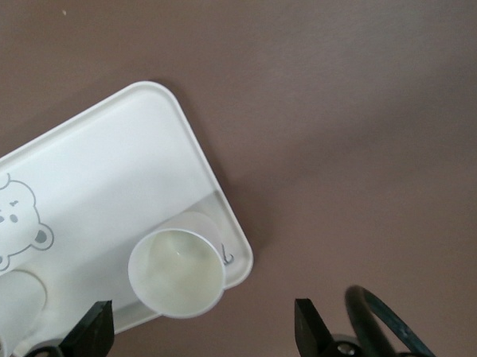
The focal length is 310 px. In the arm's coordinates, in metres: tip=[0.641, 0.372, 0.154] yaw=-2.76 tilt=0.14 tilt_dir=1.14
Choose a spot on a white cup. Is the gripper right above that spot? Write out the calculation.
White cup: pixel (177, 270)
Spot straight below the gripper: (219, 248)
Offset right in the image ~ -0.052 m
Offset up in the image ~ -0.054 m
Image right, in the arm's axes = (cos(yaw), sin(yaw)) = (cos(-2.76), sin(-2.76)) = (-0.928, -0.372)
Image up, in the arm's axes = (-sin(yaw), cos(yaw)) = (0.372, -0.928)
Move = offset right * image right + offset up * image up = -0.052 * (-0.928, -0.372) + (-0.054) * (0.372, -0.928) = (0.028, 0.069) m
Target = tip + move = (0.641, 0.372) + (0.028, 0.069) = (0.669, 0.441) m
Length of the move = sqrt(0.028**2 + 0.069**2) = 0.074 m
Lined up (within 0.02 m)? 0.074 >= 0.02, so no
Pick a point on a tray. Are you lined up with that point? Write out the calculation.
Tray: pixel (61, 208)
Spot straight below the gripper: (219, 248)
Offset right in the image ~ -0.174 m
Offset up in the image ~ 0.010 m
Image right, in the arm's axes = (cos(yaw), sin(yaw)) = (cos(-2.76), sin(-2.76)) = (-0.928, -0.372)
Image up, in the arm's axes = (-sin(yaw), cos(yaw)) = (0.372, -0.928)
Move = offset right * image right + offset up * image up = -0.174 * (-0.928, -0.372) + 0.010 * (0.372, -0.928) = (0.165, 0.055) m
Target = tip + move = (0.641, 0.372) + (0.165, 0.055) = (0.806, 0.427) m
Length of the move = sqrt(0.165**2 + 0.055**2) = 0.174 m
Lined up (within 0.02 m)? 0.174 >= 0.02, so no
